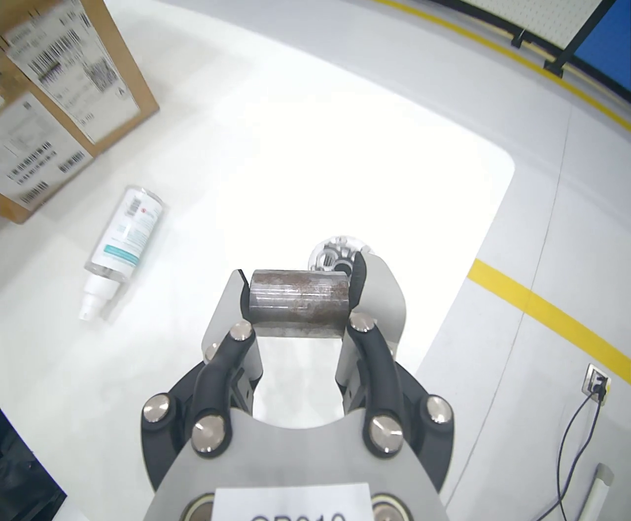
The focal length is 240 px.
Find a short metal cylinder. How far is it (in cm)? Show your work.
Location: (298, 304)
Edges: (298, 337), (300, 271)
Apparent size = √((300 - 298)² + (337 - 271)²) = 66 px
Physical size ≈ 3.1 cm
Distance from the camera = focal length · physical size / apparent size = 240 · 3.1 / 66 = 11.3 cm
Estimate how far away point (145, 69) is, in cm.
34.7
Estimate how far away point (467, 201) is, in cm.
27.2
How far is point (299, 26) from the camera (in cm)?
141.0
